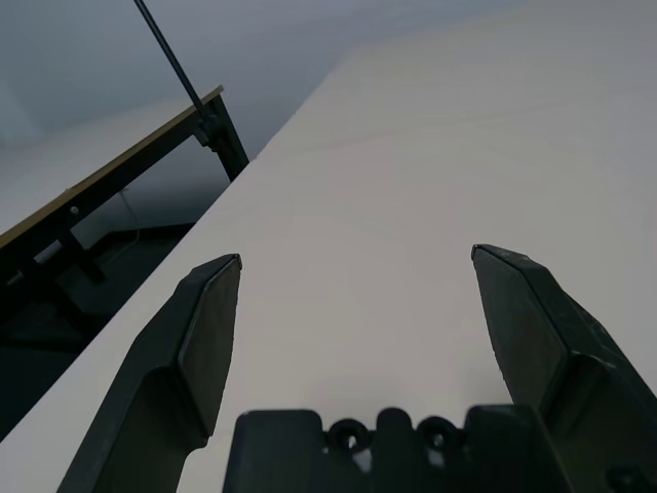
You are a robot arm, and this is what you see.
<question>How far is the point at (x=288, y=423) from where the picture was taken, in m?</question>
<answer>about 0.062 m</answer>
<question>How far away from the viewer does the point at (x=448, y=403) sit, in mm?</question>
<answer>about 181 mm</answer>
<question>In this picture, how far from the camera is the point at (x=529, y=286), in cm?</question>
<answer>about 9.1 cm</answer>
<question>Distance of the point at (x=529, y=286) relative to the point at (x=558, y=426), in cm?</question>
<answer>about 2.9 cm</answer>
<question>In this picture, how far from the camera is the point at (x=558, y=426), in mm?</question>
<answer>about 80 mm</answer>
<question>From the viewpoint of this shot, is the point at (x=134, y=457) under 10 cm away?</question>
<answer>yes</answer>
